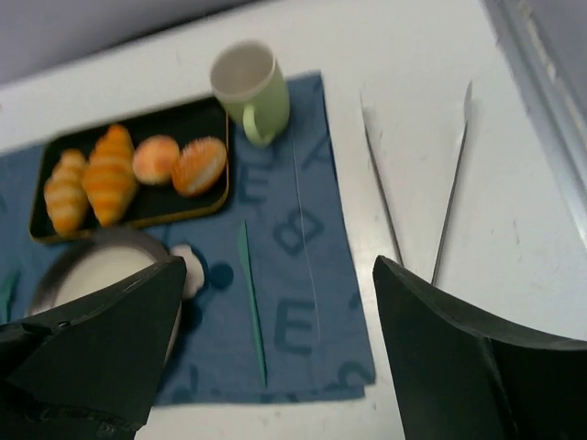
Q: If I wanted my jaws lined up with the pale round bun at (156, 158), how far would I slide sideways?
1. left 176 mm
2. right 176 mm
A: 1.
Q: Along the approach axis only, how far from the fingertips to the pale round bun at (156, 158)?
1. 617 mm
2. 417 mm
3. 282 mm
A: 3.
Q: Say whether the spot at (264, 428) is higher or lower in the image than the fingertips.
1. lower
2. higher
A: 1.
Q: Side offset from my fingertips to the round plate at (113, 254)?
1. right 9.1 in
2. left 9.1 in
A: 2.
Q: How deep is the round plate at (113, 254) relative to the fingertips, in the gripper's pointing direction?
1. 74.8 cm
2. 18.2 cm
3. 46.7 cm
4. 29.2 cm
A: 2.
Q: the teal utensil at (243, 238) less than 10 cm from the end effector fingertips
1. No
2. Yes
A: 1.
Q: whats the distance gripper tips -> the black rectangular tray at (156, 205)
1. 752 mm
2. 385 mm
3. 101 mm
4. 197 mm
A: 2.
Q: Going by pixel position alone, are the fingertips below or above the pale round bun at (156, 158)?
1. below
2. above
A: 1.
